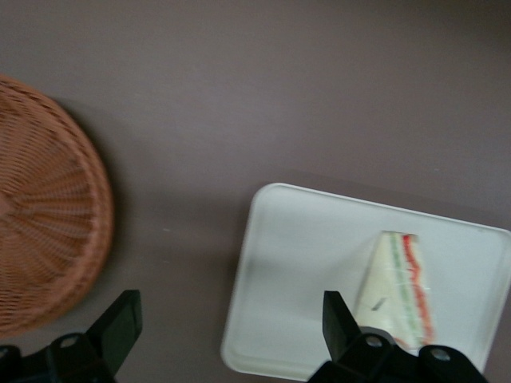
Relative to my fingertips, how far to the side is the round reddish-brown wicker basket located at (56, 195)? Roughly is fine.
9 inches left.
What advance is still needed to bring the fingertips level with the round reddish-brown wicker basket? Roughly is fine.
8 inches.
